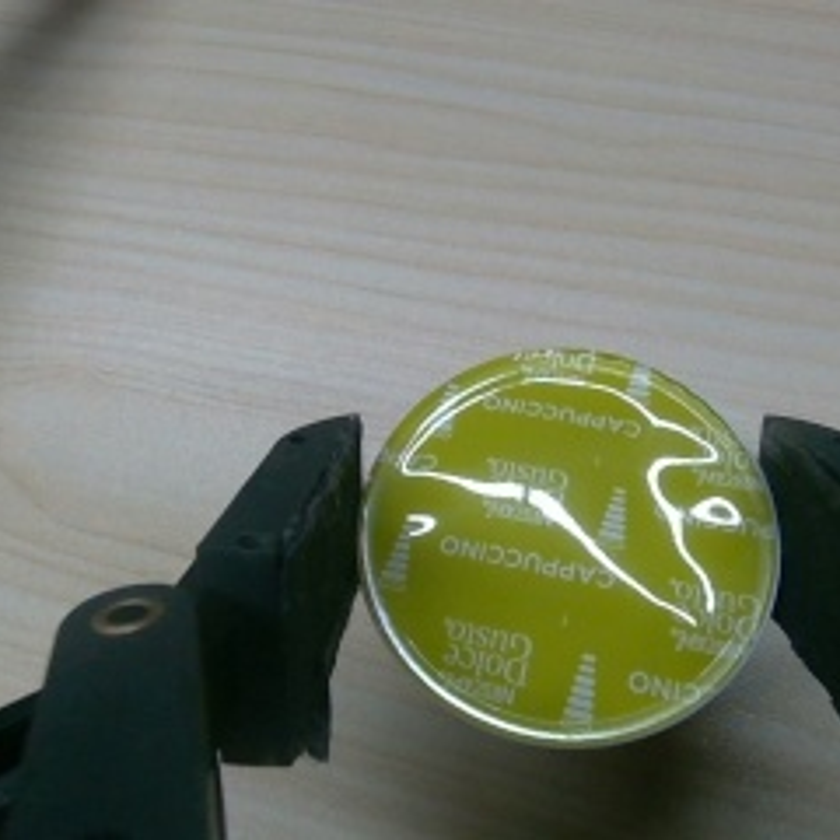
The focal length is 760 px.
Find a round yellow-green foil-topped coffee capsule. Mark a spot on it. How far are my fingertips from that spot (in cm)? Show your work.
Where the fingertips would meet: at (552, 463), depth ≈ 11.2 cm
Round yellow-green foil-topped coffee capsule: at (568, 533), depth ≈ 8.1 cm
Ahead = object depth - fingertip depth = 8.1 - 11.2 = -3.1 cm
Right of the fingertips ≈ -0.1 cm
Down from the fingertips ≈ 0.6 cm
Distance = sqrt(ahead^2 + right^2 + down^2) = sqrt((-3.1)^2 + (-0.1)^2 + 0.6^2) = 3.2 cm
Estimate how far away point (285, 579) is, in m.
0.067
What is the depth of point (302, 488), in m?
0.078
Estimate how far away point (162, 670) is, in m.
0.058
